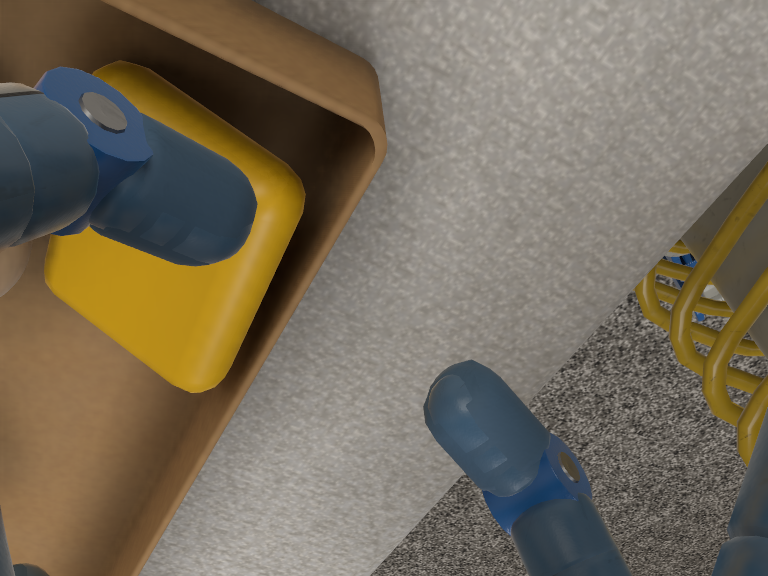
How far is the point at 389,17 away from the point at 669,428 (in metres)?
1.445

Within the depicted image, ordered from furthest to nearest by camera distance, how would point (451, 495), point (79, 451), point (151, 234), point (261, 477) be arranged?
point (451, 495)
point (261, 477)
point (79, 451)
point (151, 234)

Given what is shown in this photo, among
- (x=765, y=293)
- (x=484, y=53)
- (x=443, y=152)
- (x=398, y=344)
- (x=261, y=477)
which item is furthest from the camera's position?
(x=765, y=293)

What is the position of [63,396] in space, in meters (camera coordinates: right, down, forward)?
(-0.137, 0.046, 0.301)

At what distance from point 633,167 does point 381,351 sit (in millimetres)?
124

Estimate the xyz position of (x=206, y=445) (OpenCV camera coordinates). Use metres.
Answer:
(-0.065, 0.058, 0.257)

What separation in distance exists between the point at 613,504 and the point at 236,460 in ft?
4.869

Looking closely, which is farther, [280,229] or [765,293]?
[765,293]

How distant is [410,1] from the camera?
0.703 ft

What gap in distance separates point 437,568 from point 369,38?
1.719 metres

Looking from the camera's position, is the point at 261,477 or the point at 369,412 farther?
the point at 261,477

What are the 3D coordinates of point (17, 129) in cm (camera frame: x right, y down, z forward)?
(-4.0, -1.7, 7.7)

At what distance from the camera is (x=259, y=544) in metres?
0.380

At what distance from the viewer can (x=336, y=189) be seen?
215 millimetres

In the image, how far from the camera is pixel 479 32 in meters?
0.221

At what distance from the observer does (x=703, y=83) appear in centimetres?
23.6

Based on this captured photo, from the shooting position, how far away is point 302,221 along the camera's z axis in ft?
0.800

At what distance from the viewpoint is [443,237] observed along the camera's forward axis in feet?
0.876

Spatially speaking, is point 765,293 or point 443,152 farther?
point 765,293

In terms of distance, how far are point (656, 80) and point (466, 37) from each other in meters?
0.067

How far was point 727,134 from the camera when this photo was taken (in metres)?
0.247

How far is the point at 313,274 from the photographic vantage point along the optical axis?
212mm

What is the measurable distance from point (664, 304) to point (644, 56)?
44.36 inches
